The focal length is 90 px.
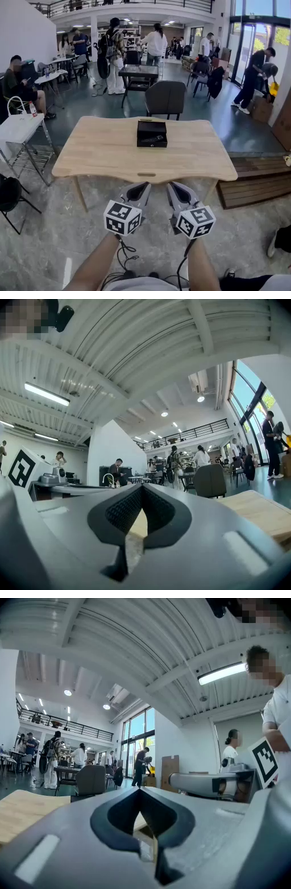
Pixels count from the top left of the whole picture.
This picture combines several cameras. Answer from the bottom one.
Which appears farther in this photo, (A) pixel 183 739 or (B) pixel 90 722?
(B) pixel 90 722

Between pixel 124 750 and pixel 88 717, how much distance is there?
12.630 ft

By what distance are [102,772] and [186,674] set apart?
232.1 cm

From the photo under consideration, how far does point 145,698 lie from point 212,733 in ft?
7.497

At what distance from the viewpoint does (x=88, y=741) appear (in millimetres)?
5572

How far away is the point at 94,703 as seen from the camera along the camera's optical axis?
5.923 metres

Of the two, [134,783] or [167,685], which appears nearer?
[167,685]

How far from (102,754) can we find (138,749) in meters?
3.907

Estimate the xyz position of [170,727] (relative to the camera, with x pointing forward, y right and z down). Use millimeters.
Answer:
(3484, 1051, -668)

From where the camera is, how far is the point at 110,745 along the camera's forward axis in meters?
6.748

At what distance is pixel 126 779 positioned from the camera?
489.1cm

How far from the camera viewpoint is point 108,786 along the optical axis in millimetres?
2876

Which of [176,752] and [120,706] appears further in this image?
[120,706]

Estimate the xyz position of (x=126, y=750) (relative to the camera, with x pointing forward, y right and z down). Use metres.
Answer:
(5.673, -1.241, 0.483)

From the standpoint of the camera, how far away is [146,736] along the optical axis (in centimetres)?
472.2

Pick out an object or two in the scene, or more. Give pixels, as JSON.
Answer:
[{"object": "table", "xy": [12, 811]}]

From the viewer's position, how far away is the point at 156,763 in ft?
11.702

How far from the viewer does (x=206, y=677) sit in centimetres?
110.4
